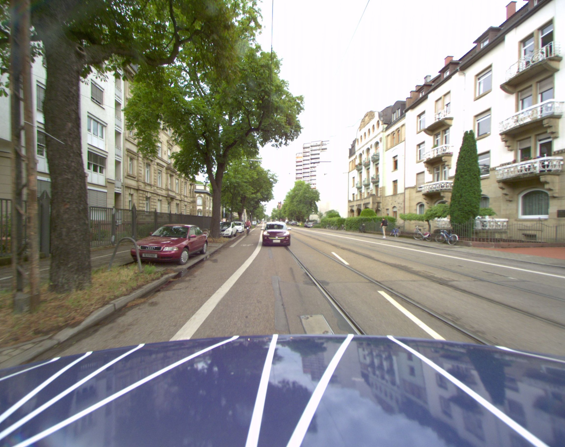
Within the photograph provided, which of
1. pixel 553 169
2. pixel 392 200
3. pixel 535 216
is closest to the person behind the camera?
pixel 553 169

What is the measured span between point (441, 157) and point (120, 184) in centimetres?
3107

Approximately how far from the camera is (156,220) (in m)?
15.8

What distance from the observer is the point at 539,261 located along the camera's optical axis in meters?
9.76

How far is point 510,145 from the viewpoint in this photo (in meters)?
16.7

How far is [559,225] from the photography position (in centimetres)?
1411

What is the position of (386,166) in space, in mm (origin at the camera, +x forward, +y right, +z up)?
(34154, 15551, 8566)

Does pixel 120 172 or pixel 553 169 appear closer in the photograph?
pixel 553 169

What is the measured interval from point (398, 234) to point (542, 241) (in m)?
8.42

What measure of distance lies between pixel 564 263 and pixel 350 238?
41.0 ft

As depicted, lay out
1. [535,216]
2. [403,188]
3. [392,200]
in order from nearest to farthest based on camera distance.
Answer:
[535,216]
[403,188]
[392,200]

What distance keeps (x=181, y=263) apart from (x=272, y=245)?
5.90 meters

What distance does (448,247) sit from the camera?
14.3 meters

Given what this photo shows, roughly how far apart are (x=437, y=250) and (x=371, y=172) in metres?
27.3

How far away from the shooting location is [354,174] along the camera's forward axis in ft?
152

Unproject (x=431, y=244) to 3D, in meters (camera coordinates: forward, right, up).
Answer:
(15.48, 10.02, -1.46)

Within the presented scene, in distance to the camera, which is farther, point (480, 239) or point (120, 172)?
point (120, 172)

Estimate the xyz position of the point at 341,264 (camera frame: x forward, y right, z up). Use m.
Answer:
(8.34, 2.13, -1.52)

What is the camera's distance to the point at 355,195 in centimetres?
4591

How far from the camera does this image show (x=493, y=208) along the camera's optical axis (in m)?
18.5

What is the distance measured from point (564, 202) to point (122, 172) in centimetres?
3320

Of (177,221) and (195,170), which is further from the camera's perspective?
(177,221)

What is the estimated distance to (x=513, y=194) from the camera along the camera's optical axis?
54.8 ft
